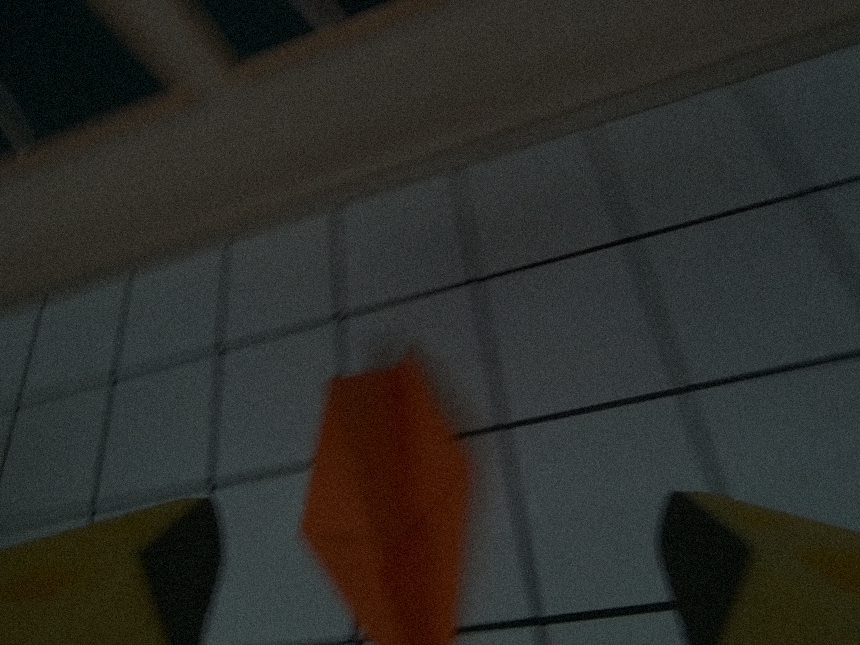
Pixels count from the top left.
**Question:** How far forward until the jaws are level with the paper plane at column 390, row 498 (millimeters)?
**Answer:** 157 millimeters

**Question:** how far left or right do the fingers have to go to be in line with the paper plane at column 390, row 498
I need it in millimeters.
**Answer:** 25 millimeters to the left

